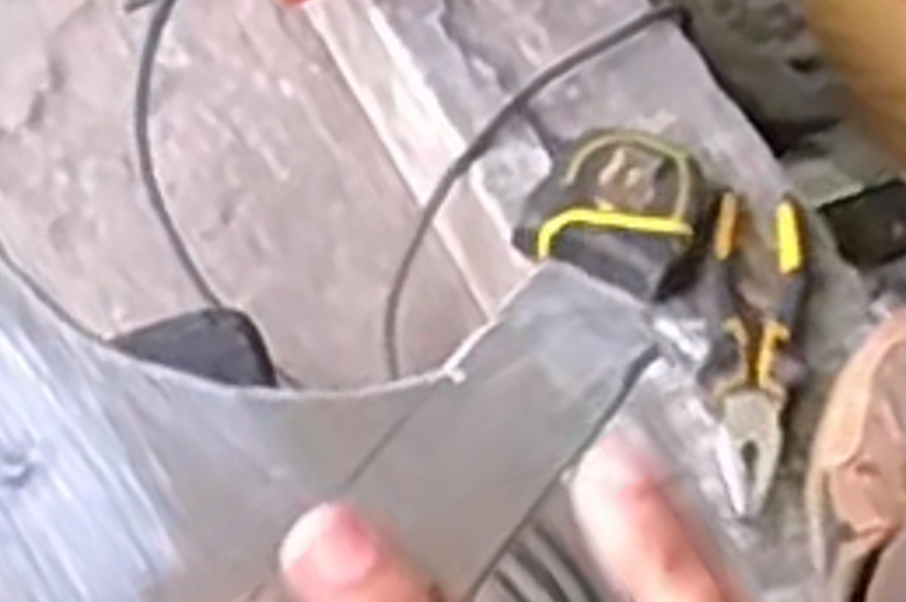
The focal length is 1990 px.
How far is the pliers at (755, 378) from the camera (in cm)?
94.4
